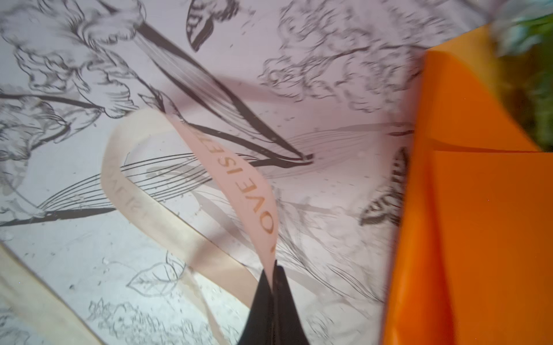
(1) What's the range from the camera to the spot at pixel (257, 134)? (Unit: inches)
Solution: 7.2 in.
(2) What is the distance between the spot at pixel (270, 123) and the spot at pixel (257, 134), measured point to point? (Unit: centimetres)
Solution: I'd say 1.6 cm.
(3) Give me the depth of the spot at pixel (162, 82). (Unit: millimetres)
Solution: The spot at pixel (162, 82) sits about 172 mm away.
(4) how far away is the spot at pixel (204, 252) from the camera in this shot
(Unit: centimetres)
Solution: The spot at pixel (204, 252) sits about 17.4 cm away.
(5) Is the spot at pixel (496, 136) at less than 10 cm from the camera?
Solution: Nope
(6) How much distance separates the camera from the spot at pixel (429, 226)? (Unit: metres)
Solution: Approximately 0.176 m.
